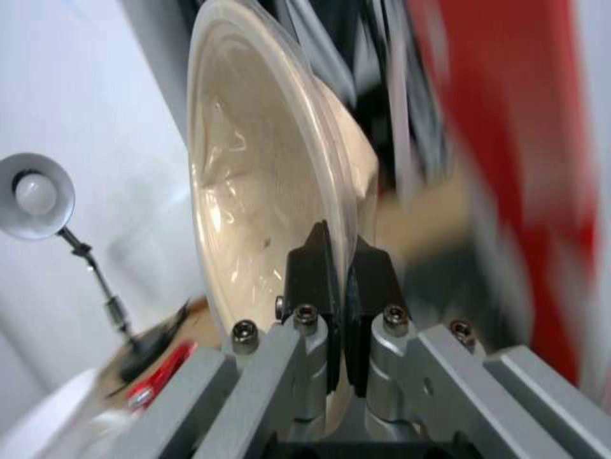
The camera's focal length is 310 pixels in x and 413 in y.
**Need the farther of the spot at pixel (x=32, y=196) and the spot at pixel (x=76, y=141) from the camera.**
The farther one is the spot at pixel (x=76, y=141).

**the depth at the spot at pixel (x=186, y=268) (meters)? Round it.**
0.82 metres, roughly.

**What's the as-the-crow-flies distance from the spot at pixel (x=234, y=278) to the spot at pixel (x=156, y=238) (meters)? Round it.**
Best guess: 0.73 metres.

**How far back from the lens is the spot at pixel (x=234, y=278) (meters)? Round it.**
It's roughly 0.22 metres from the lens.

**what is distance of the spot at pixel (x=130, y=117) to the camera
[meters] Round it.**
It's 0.80 metres away.

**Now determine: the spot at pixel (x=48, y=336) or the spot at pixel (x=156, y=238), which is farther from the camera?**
Farther: the spot at pixel (x=48, y=336)

